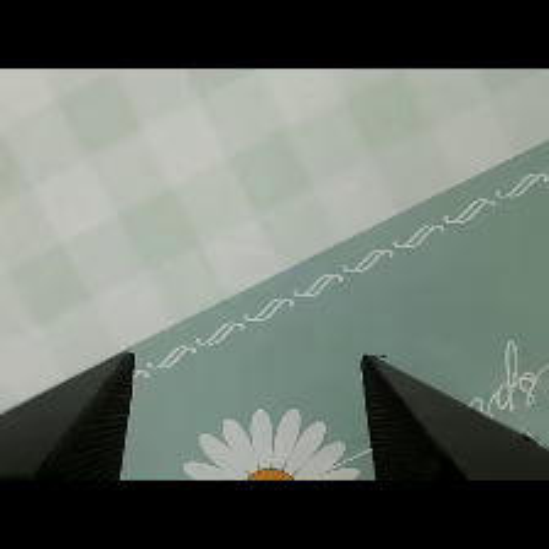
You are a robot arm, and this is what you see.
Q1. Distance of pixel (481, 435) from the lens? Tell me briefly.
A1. The camera's distance to pixel (481, 435) comes out to 8.5 cm.

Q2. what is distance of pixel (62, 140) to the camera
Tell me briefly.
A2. Along the camera's viewing axis, pixel (62, 140) is 35.7 cm out.

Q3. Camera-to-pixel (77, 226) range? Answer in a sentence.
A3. From the viewpoint of this photo, pixel (77, 226) is 36.4 cm away.

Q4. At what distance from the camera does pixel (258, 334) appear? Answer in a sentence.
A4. Relative to the camera, pixel (258, 334) sits at a depth of 37.4 cm.

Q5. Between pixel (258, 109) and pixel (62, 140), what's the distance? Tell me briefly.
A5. The estimated distance from pixel (62, 140) to pixel (258, 109) is 12.0 cm.

